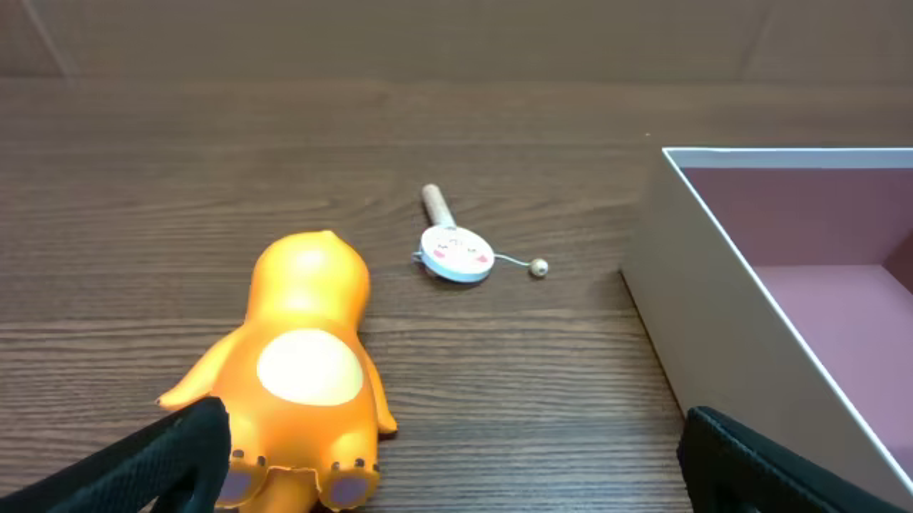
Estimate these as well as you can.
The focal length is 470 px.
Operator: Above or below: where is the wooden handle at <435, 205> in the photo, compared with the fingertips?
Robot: above
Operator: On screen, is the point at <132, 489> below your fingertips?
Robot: yes
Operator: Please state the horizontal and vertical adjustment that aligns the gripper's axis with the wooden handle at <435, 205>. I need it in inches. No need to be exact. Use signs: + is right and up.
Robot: -1, -2
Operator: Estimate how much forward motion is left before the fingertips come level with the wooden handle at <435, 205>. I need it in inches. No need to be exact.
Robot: 10
